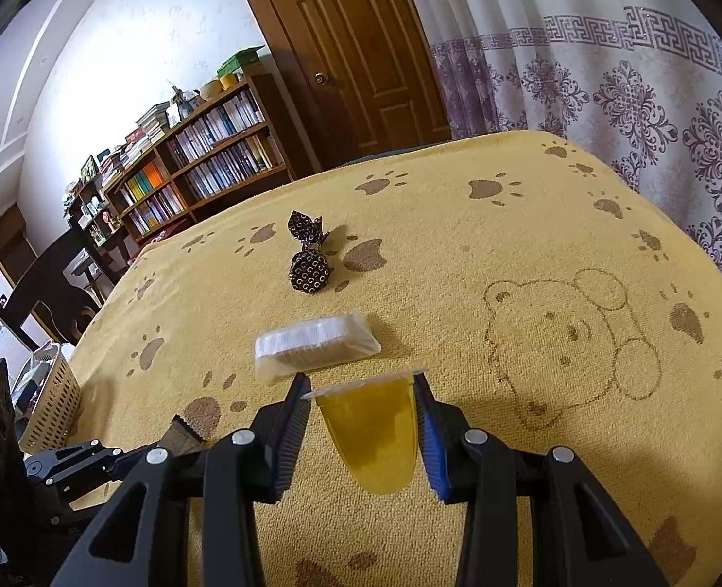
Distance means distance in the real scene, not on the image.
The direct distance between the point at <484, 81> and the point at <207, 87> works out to 132.8 cm.
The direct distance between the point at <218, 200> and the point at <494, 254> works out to 196.0 cm.
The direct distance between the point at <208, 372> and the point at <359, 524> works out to 16.3 cm.
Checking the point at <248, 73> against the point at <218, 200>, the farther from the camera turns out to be the point at <218, 200>.
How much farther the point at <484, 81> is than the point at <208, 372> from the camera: 62.1 cm.
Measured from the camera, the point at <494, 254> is 19.8 cm away.
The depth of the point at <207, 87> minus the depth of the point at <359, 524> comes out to 103.7 cm.
